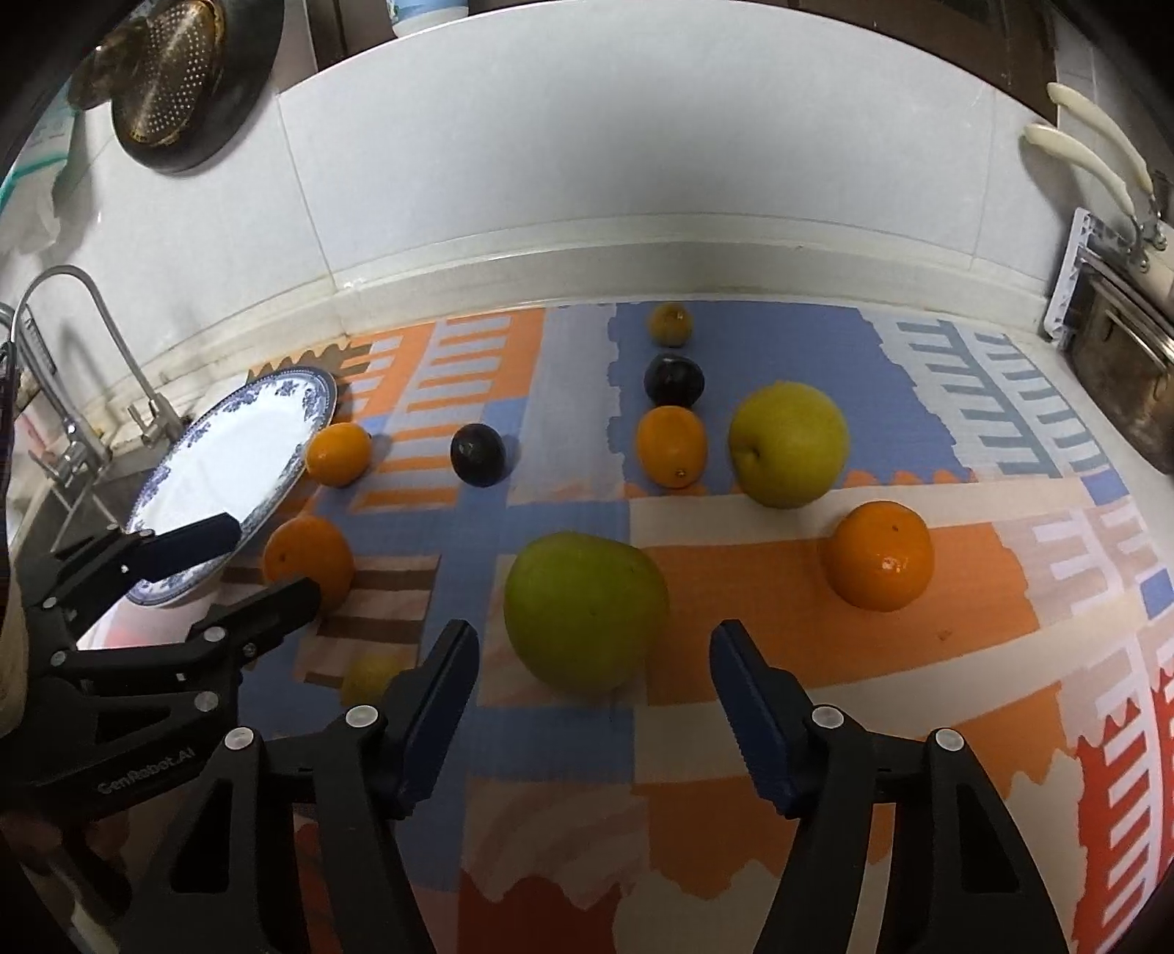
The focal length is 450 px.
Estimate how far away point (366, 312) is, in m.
0.328
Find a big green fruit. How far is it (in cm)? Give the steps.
Position in the image: (585, 601)
Endpoints: (504, 592), (657, 636)
Size in the image = √((657 - 504)² + (636 - 592)²) = 159 px
Physical size ≈ 4.4 cm
Depth = focal length × physical size / size in the image = 450 × 4.4 / 159 = 12.5 cm
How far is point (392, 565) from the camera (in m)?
0.179
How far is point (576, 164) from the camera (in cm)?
25.6
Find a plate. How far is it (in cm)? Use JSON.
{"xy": [238, 461], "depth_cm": 24.3}
